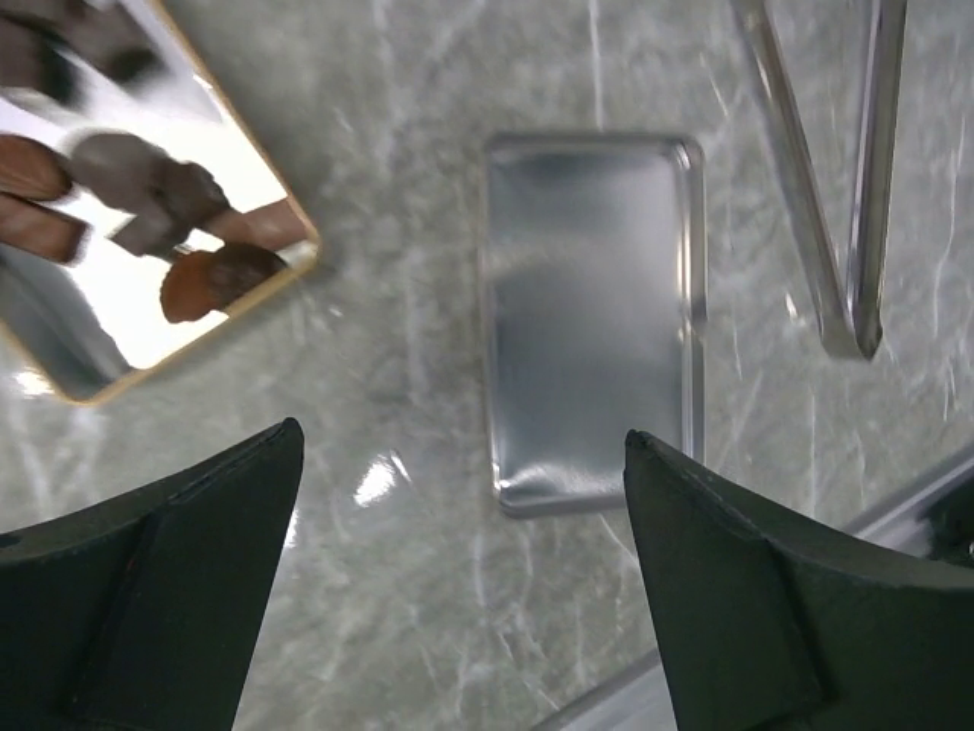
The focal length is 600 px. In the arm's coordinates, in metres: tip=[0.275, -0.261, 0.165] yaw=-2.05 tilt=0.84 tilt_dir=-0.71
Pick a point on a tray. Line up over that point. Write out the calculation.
Tray: pixel (594, 258)
Going straight down, the gripper lands at: (401, 384)
Offset right in the image ≈ 0.099 m
Offset up in the image ≈ 0.065 m
Image right, in the arm's axes = (cos(yaw), sin(yaw)) = (cos(-2.05), sin(-2.05)) = (-0.461, -0.887)
Image up, in the arm's axes = (-sin(yaw), cos(yaw)) = (0.887, -0.461)
Move = offset right × image right + offset up × image up = 0.099 × (-0.461, -0.887) + 0.065 × (0.887, -0.461) = (0.012, -0.118) m
Goal = tip + move = (0.275, -0.261) + (0.012, -0.118) = (0.287, -0.379) m
Distance to move = √(0.012² + (-0.118)²) = 0.119 m
Already lined up (within 0.02 m)? 0.119 ≥ 0.02, so no
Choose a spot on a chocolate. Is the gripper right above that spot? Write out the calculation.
Chocolate: pixel (32, 174)
Going straight down, the gripper lands at: (401, 384)
Offset right in the image ≈ -0.151 m
Offset up in the image ≈ 0.088 m
Image right, in the arm's axes = (cos(yaw), sin(yaw)) = (cos(-2.05), sin(-2.05)) = (-0.461, -0.887)
Image up, in the arm's axes = (-sin(yaw), cos(yaw)) = (0.887, -0.461)
Move = offset right × image right + offset up × image up = -0.151 × (-0.461, -0.887) + 0.088 × (0.887, -0.461) = (0.148, 0.093) m
Goal = tip + move = (0.275, -0.261) + (0.148, 0.093) = (0.423, -0.168) m
Distance to move = √(0.148² + 0.093²) = 0.175 m
Lined up (within 0.02 m)? 0.175 ≥ 0.02, so no
